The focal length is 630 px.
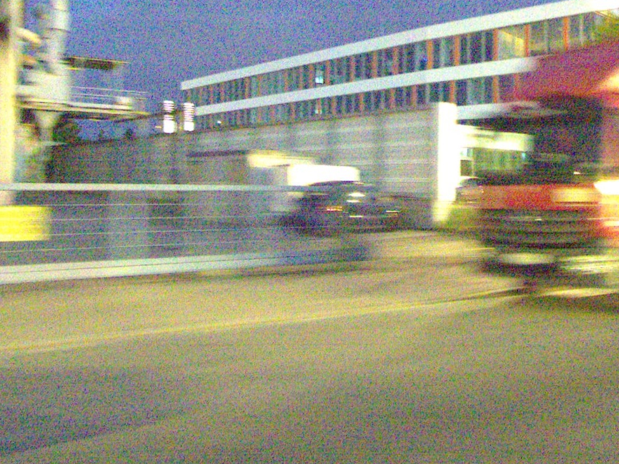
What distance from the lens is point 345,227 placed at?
427 inches

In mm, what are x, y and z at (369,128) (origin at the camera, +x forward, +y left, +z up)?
(22597, -2220, 3639)

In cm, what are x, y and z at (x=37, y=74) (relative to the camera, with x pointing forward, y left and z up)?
(3191, 1395, 779)

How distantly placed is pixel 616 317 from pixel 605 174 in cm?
177

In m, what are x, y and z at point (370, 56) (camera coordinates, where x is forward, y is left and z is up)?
(63.88, -6.36, 17.59)

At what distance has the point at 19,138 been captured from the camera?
28917mm

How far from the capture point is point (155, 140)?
35250 millimetres

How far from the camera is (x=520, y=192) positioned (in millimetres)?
7922

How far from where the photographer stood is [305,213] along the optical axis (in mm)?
10766

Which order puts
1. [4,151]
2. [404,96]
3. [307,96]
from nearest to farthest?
[4,151] → [404,96] → [307,96]

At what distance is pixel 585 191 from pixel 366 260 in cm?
566

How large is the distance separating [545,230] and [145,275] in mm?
6197

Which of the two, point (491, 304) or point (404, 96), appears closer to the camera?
point (491, 304)

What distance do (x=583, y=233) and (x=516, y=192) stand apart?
98 cm

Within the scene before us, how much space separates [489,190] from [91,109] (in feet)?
95.5

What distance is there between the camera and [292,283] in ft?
31.8

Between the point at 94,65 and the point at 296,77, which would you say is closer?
the point at 94,65

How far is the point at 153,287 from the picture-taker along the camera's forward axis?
8979mm

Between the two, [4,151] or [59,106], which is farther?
[59,106]

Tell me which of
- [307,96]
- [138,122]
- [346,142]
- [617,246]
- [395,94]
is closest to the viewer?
[617,246]

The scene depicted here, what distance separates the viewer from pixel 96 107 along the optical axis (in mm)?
33372

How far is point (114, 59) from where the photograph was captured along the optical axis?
33.3m

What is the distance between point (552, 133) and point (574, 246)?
2.23 metres
